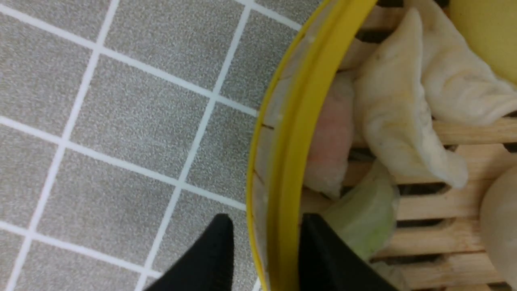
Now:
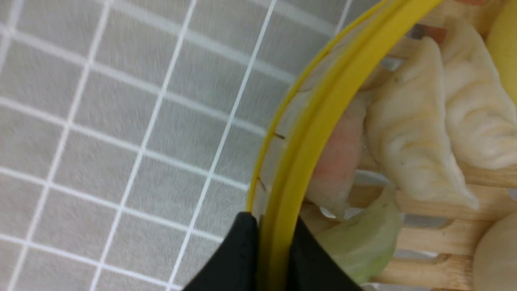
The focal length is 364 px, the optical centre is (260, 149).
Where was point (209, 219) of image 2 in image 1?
[209, 170]
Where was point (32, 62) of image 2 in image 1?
out of view
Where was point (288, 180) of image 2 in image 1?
moved
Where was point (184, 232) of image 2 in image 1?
[169, 189]
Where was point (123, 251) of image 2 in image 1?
[68, 216]
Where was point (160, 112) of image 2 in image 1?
out of view
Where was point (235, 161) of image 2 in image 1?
[255, 77]
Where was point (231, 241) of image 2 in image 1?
on the gripper
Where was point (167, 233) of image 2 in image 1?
[142, 189]
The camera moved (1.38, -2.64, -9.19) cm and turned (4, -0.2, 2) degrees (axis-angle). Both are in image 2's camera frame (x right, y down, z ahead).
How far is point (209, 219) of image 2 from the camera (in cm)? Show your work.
In image 1: (209, 170)
Lens distortion: small
Corrected for the turn = (209, 170) rotated by (-4, 0.2, -2) degrees = (211, 197)
Disparity in y = 197 - 219 = -22 px
Pixels from centre = 197 - 149 = 48 px
Depth = (focal length * move down - pixels from centre * move ahead) / disparity = (364 * (-2.64) - 48 * (-9.19)) / (-22) = (-960.96 - (-441.12)) / (-22) = -519.84 / (-22) = 23.6 cm
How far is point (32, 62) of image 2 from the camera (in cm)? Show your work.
In image 1: out of view, so can't triangulate
Estimated depth ~ 21.6 cm
